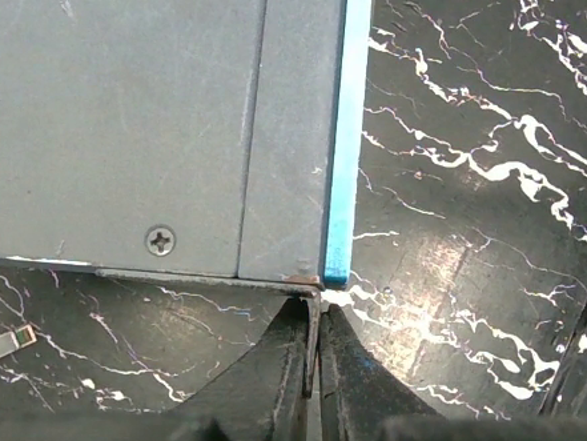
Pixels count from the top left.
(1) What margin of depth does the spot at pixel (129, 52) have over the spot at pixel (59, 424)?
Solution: about 7.4 cm
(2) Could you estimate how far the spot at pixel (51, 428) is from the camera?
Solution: about 3.4 cm
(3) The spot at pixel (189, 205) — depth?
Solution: about 10.3 cm
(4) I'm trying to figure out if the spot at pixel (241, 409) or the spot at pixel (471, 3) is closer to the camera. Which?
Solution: the spot at pixel (241, 409)
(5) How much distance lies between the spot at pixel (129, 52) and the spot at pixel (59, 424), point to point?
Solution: about 8.7 cm
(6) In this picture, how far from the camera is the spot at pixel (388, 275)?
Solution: about 42.8 cm
